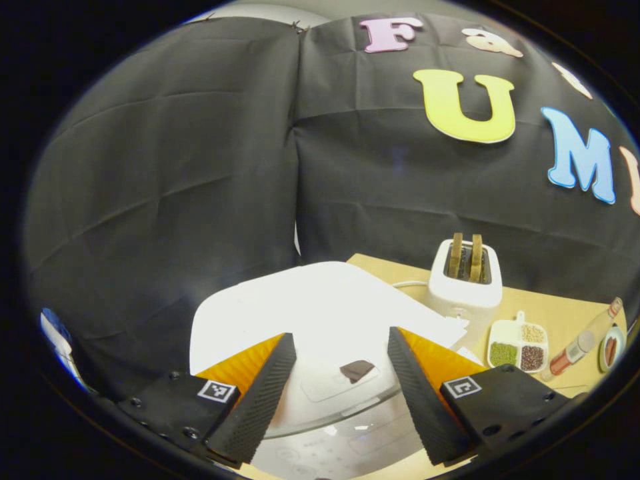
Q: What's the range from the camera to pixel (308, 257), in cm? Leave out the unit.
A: 105.7
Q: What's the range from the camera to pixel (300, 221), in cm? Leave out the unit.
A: 98.0
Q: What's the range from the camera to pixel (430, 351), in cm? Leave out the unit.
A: 10.3
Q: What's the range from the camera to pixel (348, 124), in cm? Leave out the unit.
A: 66.0
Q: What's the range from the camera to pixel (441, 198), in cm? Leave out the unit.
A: 56.8
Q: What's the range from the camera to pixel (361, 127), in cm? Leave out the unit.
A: 63.5
